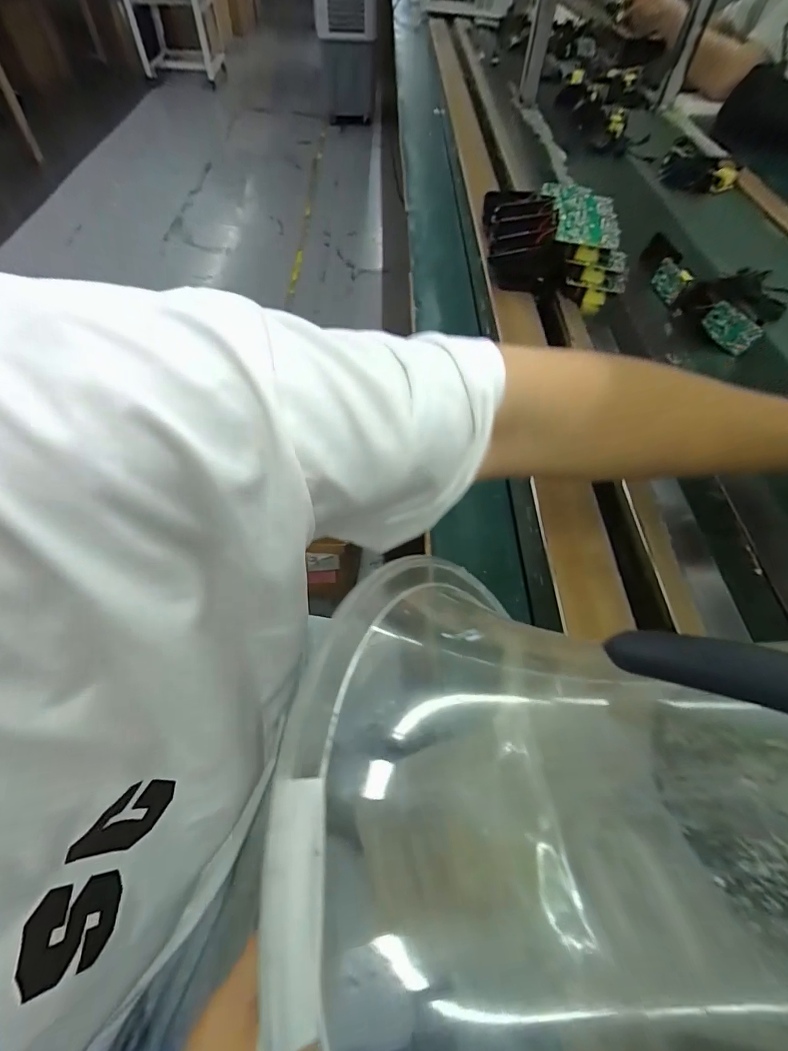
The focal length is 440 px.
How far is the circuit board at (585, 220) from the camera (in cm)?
50.9
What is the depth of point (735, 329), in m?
0.555
